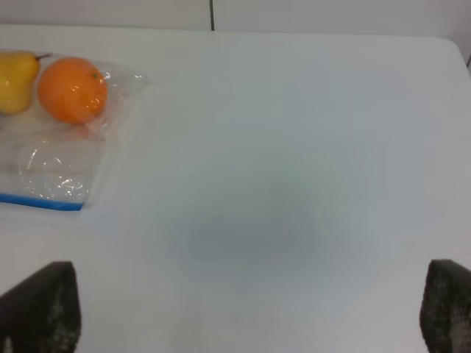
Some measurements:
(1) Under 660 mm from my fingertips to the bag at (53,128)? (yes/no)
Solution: Yes
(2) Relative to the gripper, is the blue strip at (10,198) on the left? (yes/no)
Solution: Yes
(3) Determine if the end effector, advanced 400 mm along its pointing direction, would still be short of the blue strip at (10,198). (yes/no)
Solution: No
